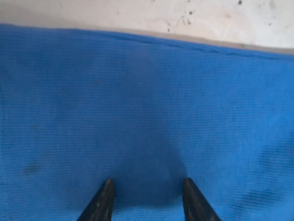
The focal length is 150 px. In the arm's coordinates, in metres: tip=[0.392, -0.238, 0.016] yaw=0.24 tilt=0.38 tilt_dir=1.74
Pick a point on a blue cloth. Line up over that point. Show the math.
Blue cloth: at (149, 101)
Going straight down, the gripper lands at: (148, 189)
Offset right in the image ≈ 0.001 m
Offset up in the image ≈ 0.052 m
Image right, in the arm's axes = (cos(yaw), sin(yaw)) = (cos(0.24), sin(0.24)) = (0.971, 0.238)
Image up, in the arm's axes = (-sin(yaw), cos(yaw)) = (-0.238, 0.971)
Move = offset right · image right + offset up · image up = 0.001 · (0.971, 0.238) + 0.052 · (-0.238, 0.971) = (-0.011, 0.051) m
Target = tip + move = (0.392, -0.238) + (-0.011, 0.051) = (0.381, -0.187) m
Distance to move = √((-0.011)² + 0.051²) = 0.052 m
Lined up already (within 0.02 m)? 0.052 ≥ 0.02, so no
